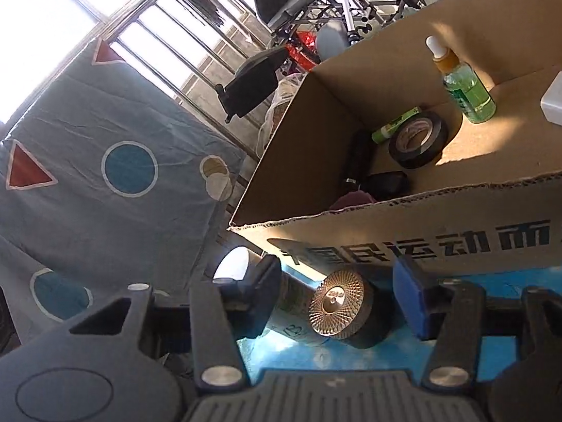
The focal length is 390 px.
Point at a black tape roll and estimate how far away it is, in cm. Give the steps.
Location: (418, 140)
Edge pixels: (394, 160), (443, 121)
Size in pixels = sqrt((443 - 394)^2 + (160 - 121)^2) = 63 px
Actual size: about 6.6 cm
Depth = focal length * actual size / size in pixels = 390 * 6.6 / 63 = 40.9 cm
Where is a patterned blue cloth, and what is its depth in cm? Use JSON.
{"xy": [86, 178], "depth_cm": 117.7}
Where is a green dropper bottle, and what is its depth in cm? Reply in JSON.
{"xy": [464, 85], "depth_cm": 33.8}
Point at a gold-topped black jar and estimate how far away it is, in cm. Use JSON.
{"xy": [342, 313], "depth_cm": 28.4}
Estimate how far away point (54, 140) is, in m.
1.11
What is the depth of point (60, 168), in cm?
111.1
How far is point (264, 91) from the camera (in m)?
1.30
